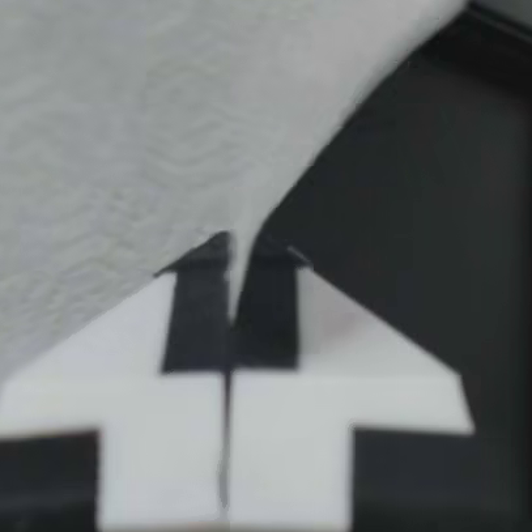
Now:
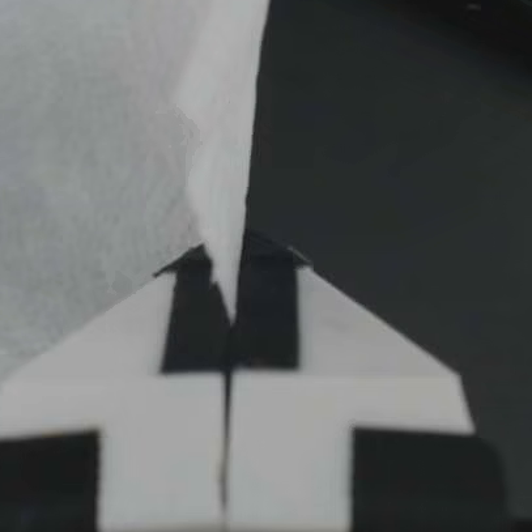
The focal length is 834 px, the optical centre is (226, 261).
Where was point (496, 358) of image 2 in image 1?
[381, 117]
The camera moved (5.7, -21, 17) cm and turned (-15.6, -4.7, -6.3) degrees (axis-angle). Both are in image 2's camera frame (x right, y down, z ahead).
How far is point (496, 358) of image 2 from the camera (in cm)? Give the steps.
Same point in image 1: (381, 117)
Lens distortion: small
With the camera's turn undone = (381, 117) rotated by (15.6, 4.7, 6.3) degrees = (501, -116)
Disparity in y = -116 − 358 = -474 px
Pixels from centre = -116 − 261 = -377 px
Depth = (focal length × move down − pixels from centre × move ahead) ÷ disparity = (834 × (-21) − (-377) × 17) ÷ (-474) = (-17514 − (-6409)) ÷ (-474) = -11105 ÷ (-474) = 23.4 cm
